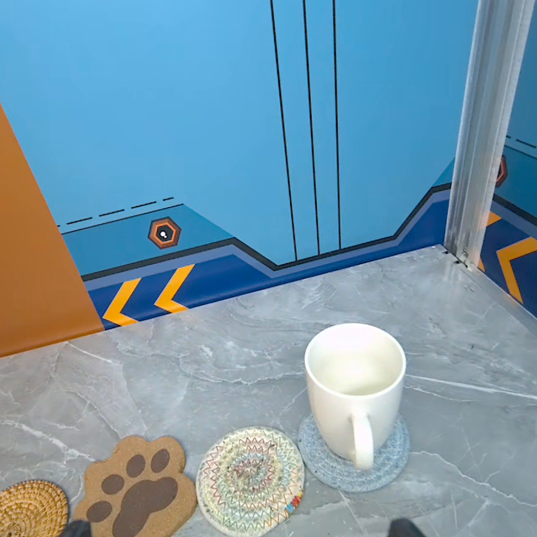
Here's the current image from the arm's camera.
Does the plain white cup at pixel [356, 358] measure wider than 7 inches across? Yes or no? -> No.
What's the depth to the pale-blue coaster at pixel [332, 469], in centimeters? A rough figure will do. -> 37 centimeters.
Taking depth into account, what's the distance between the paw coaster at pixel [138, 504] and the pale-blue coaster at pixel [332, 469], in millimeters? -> 187 millimeters.
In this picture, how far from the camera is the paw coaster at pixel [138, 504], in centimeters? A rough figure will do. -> 38 centimeters.
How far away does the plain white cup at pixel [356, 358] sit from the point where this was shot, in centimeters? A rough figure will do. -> 38 centimeters.
